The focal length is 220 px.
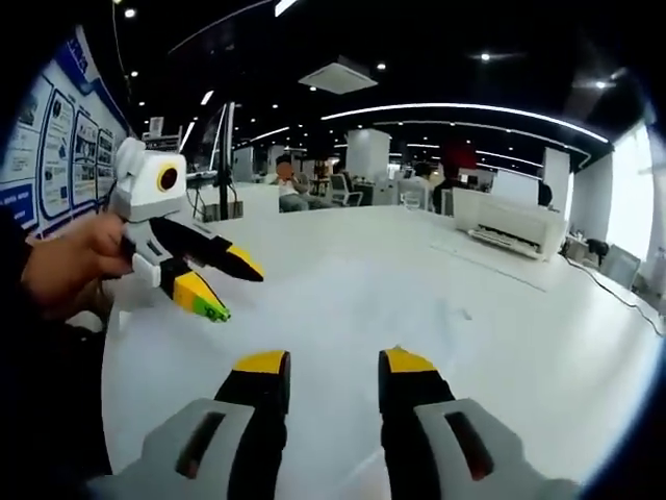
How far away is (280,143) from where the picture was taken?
4819 mm

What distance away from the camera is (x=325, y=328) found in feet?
0.633

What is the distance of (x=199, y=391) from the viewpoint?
10.8cm

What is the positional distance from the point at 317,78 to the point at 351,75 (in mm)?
532

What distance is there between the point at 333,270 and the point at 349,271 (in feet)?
0.074

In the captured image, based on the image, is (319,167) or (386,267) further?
(319,167)

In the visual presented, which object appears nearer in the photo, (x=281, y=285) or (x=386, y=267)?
(x=281, y=285)

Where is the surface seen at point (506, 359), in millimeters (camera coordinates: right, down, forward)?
(164, 101, 141)

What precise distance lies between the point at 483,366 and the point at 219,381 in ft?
0.700

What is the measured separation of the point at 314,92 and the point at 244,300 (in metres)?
4.704

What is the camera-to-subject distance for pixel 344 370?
0.483 feet

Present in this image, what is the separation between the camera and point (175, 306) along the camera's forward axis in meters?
0.190

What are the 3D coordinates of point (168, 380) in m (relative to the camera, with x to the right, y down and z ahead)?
(-0.121, 0.093, 0.105)

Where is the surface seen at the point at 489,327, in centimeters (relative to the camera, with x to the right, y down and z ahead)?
(17.5, 8.3, 19.0)

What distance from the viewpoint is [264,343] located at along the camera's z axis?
16.7 cm

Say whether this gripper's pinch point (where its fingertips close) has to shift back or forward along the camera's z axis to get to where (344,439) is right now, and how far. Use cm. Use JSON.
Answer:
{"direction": "back", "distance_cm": 3.5}

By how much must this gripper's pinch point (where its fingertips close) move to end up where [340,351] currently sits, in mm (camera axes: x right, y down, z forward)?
(-5, 24, 39)

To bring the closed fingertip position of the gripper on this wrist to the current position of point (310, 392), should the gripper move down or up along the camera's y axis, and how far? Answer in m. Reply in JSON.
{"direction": "down", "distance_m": 0.038}

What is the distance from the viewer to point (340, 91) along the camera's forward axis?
2.976 m

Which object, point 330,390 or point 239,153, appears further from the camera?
point 239,153

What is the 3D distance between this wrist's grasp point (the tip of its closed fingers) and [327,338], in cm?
5.9

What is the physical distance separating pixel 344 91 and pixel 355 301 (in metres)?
3.908

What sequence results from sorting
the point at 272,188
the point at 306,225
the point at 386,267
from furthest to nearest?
1. the point at 272,188
2. the point at 306,225
3. the point at 386,267

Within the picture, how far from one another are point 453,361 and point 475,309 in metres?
0.108

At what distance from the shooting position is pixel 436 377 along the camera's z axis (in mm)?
75

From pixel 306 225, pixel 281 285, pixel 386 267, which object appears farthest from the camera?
pixel 306 225

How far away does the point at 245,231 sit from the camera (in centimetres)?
47.1
